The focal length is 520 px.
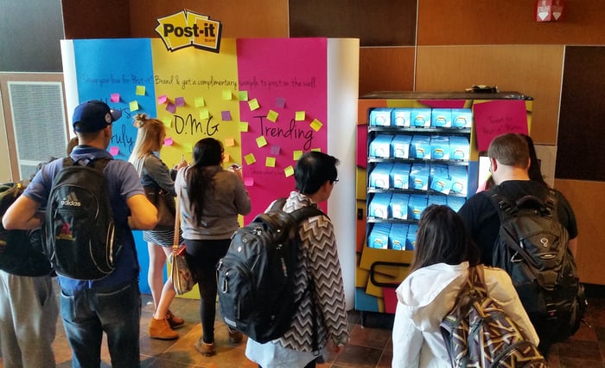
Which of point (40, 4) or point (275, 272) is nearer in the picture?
point (275, 272)

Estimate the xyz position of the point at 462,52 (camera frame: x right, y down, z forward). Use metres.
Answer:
(1.23, -1.01, 3.97)

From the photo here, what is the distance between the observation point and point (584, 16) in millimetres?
3686

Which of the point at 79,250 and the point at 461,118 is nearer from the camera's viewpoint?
the point at 79,250

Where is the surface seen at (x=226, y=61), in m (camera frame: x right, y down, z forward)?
(-0.54, -0.87, 3.68)

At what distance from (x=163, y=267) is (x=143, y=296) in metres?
0.35

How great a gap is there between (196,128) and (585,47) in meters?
2.89

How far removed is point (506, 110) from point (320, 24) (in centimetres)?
175

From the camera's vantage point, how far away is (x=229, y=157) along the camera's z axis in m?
3.84

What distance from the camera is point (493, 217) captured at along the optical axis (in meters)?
2.20

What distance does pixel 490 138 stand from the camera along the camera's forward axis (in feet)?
10.6

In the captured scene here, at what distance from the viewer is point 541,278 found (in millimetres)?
2018

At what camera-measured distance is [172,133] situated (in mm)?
3900

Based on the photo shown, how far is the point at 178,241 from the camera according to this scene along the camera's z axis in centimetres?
332

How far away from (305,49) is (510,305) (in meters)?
2.38

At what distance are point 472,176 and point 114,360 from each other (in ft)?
7.58

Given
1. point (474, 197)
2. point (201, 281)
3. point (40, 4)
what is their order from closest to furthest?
point (474, 197) → point (201, 281) → point (40, 4)

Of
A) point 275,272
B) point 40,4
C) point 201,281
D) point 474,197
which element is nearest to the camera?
point 275,272

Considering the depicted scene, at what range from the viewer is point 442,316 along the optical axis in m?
1.55

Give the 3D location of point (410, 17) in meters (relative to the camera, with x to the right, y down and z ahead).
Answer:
(0.85, -1.30, 4.04)

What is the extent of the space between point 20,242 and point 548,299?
94.2 inches

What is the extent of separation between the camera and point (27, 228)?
227 cm

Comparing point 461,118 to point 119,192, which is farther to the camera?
point 461,118
